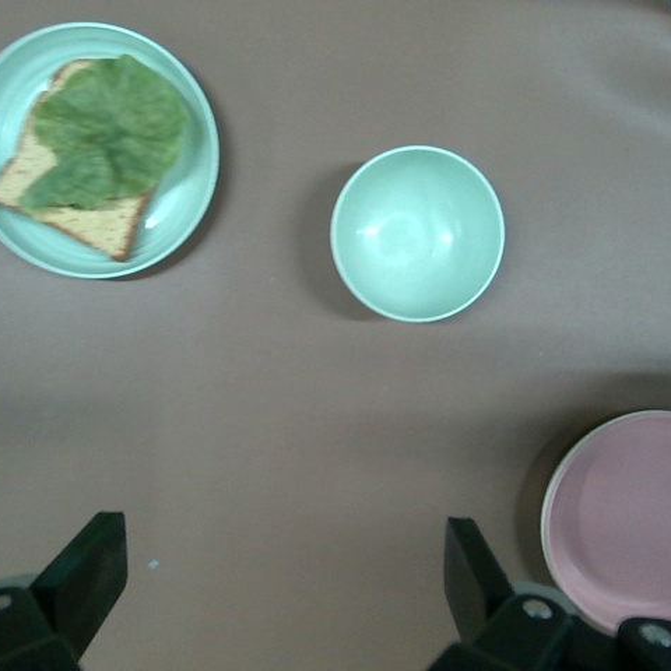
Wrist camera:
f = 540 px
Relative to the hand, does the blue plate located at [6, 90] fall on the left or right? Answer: left
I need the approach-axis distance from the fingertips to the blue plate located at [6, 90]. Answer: about 0.29 m
